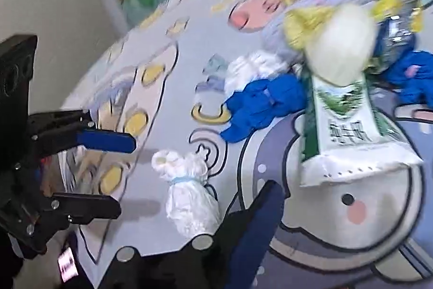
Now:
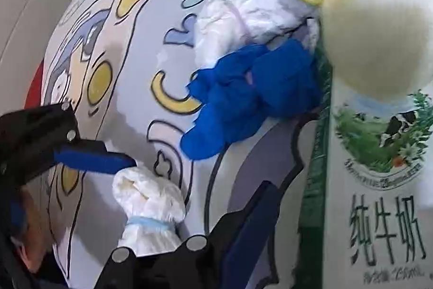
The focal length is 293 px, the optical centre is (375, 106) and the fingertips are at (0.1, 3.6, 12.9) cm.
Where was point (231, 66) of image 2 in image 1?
[256, 86]
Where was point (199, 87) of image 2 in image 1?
[234, 100]
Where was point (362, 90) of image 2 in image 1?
[327, 81]
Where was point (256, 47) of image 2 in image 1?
[268, 78]
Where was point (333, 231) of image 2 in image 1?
[321, 130]
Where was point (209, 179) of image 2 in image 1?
[240, 153]
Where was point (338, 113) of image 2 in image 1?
[317, 89]
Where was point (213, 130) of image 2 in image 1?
[244, 121]
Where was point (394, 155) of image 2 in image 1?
[347, 107]
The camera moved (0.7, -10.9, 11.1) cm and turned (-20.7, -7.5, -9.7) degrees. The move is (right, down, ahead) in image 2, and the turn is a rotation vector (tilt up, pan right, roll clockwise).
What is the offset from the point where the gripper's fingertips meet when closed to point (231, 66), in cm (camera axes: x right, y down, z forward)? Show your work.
Same point in image 1: (256, 86)
Lens distortion: large, but it has little effect on this depth
With the camera's turn undone = (256, 86) rotated by (20.7, 7.5, 9.7) degrees = (303, -43)
Parallax in y = -43 - 66 = -109 px
Pixels from centre = -43 - 106 = -149 px
Depth = (focal length * move down - pixels from centre * move ahead) / parallax = (293 * (-10.9) - (-149) * 11.1) / (-109) = (-3193.7 - (-1653.9)) / (-109) = -1539.8 / (-109) = 14.1 cm
Right of the camera ≈ -7.6 cm
Down from the camera ≈ -2.1 cm
Offset = (right, down, depth) - fingertips = (-7.6, -2.1, 14.1) - (0.1, 3.6, 12.9) = (-7.7, -5.7, 1.2) cm
Between the fingers? no
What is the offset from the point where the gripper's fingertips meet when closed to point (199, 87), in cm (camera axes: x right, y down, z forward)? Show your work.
Same point in image 1: (234, 100)
Lens distortion: large, but it has little effect on this depth
With the camera's turn undone = (234, 100) rotated by (20.7, 7.5, 9.7) degrees = (281, -30)
Parallax in y = -30 - 87 = -117 px
Pixels from centre = -30 - 106 = -136 px
Depth = (focal length * move down - pixels from centre * move ahead) / parallax = (293 * (-10.9) - (-136) * 11.1) / (-117) = (-3193.7 - (-1509.6)) / (-117) = -1684.1 / (-117) = 14.4 cm
Right of the camera ≈ -10.0 cm
Down from the camera ≈ -1.1 cm
Offset = (right, down, depth) - fingertips = (-10.0, -1.1, 14.4) - (0.1, 3.6, 12.9) = (-10.1, -4.7, 1.5) cm
Between the fingers? no
